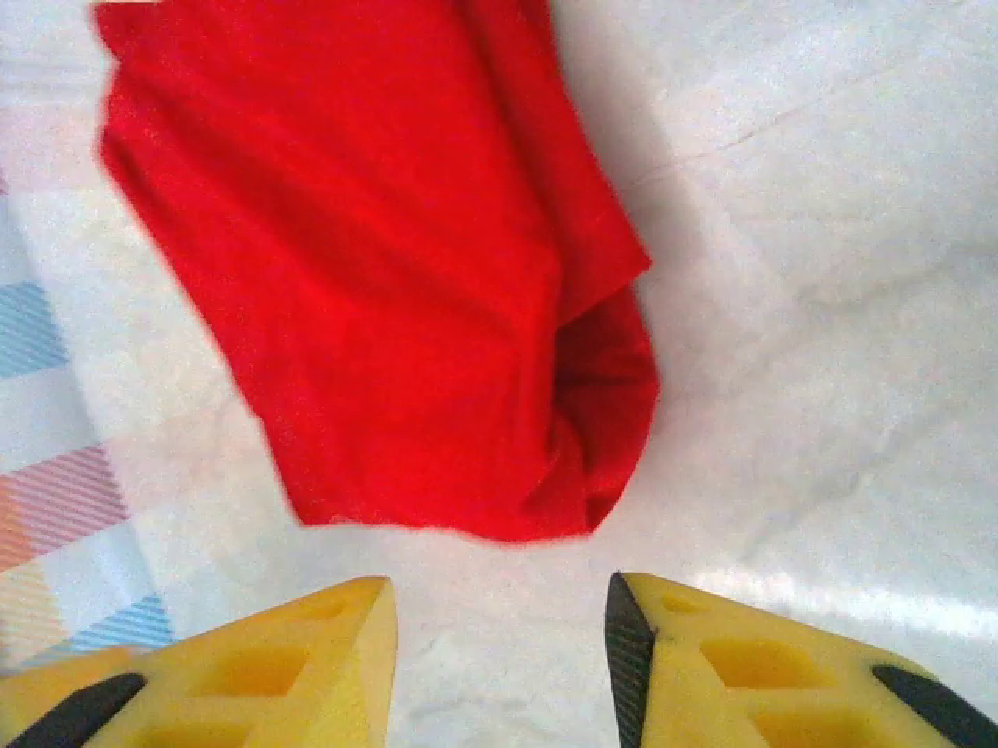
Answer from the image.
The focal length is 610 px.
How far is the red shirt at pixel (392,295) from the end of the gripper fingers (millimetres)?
111 mm
